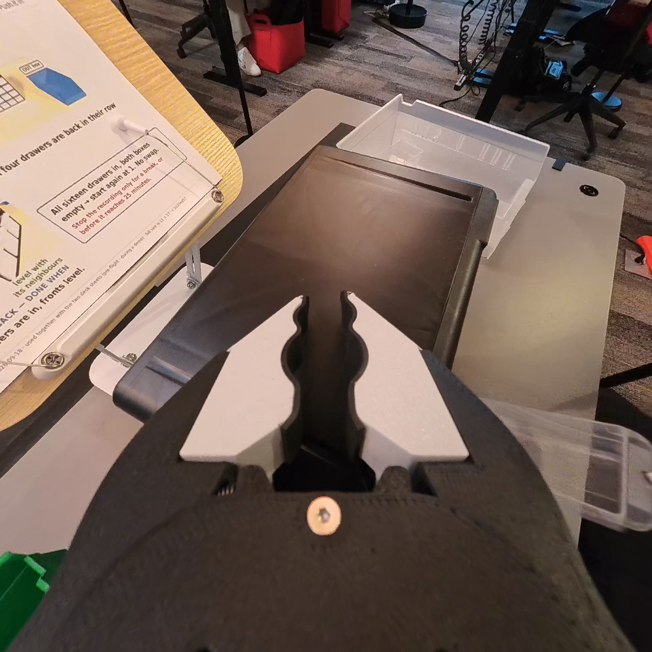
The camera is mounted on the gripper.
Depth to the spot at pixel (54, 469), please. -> 31.2 centimeters.
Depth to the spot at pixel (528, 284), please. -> 44.2 centimeters.
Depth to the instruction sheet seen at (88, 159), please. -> 22.0 centimeters.
